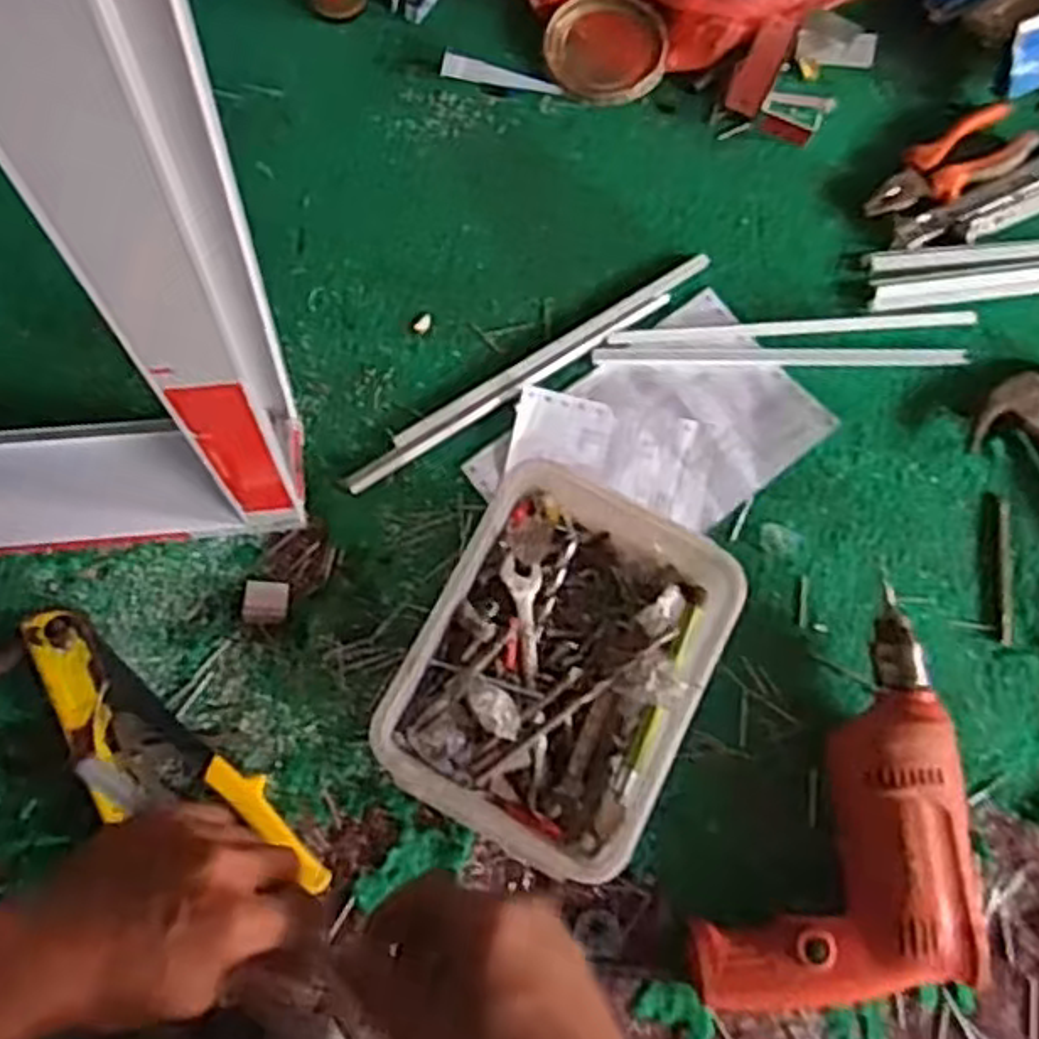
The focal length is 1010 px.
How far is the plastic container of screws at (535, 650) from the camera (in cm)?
65.0
